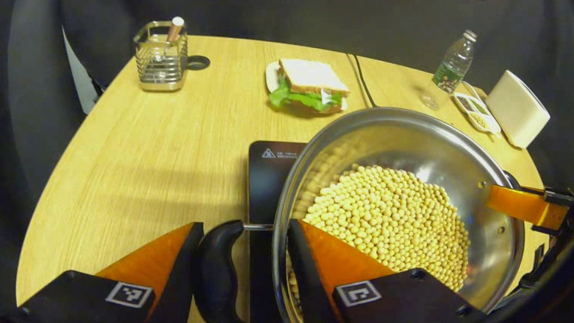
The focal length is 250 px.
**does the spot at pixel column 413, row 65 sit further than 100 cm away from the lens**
no

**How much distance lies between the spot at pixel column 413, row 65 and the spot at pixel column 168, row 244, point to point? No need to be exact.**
~89 cm

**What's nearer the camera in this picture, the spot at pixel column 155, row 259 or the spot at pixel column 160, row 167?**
the spot at pixel column 155, row 259

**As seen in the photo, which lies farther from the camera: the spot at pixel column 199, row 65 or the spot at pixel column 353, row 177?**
the spot at pixel column 199, row 65

